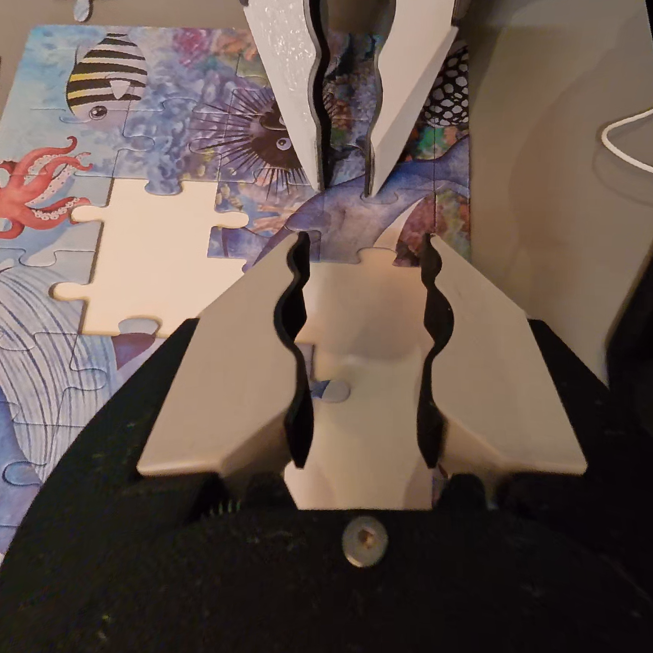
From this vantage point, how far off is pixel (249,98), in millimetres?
172 millimetres

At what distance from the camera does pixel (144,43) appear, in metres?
0.183 metres

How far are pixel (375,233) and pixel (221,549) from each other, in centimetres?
12.7 centimetres

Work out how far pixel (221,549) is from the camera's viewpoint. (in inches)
2.2 inches

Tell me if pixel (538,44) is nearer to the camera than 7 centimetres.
No

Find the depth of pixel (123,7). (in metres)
0.190 metres

